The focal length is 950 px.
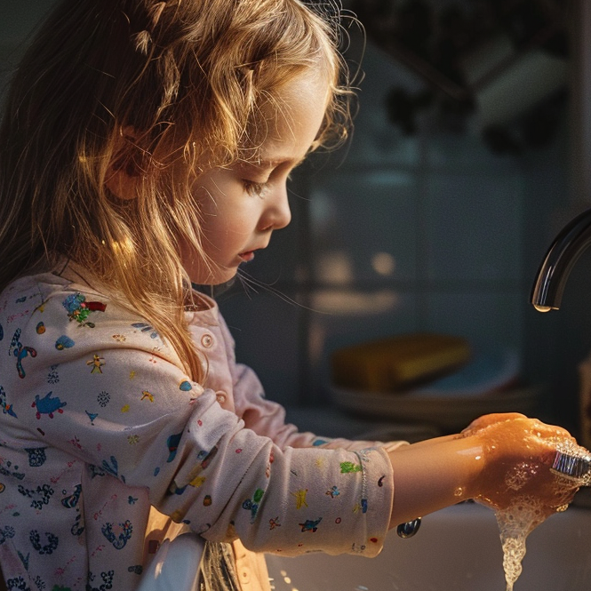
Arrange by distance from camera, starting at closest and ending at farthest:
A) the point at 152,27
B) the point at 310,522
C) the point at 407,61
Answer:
the point at 310,522, the point at 152,27, the point at 407,61

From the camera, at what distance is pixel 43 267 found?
0.75 m

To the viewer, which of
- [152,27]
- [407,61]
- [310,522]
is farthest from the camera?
[407,61]

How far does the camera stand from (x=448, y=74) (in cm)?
155

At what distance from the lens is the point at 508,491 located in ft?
2.24

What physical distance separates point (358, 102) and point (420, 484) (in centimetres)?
105

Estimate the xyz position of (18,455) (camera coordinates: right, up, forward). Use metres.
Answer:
(-0.21, -0.12, 0.72)

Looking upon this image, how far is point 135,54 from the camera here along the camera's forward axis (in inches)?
29.9

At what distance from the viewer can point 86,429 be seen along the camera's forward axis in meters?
0.65

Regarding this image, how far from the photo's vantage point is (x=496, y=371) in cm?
142

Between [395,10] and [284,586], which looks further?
[395,10]

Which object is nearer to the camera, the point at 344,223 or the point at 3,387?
the point at 3,387

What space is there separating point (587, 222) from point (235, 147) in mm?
286

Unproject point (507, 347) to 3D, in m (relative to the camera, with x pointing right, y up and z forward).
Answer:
(0.36, -0.09, 1.61)

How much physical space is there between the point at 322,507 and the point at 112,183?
323 millimetres

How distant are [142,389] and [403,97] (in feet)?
3.51

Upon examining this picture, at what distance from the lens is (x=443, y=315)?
5.35ft

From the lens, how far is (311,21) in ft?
2.81

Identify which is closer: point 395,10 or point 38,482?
point 38,482

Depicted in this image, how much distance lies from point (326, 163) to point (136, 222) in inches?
33.5

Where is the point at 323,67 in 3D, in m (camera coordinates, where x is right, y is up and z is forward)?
(0.02, 0.20, 0.84)

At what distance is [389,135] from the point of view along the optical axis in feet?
5.29

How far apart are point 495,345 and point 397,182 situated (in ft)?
1.06
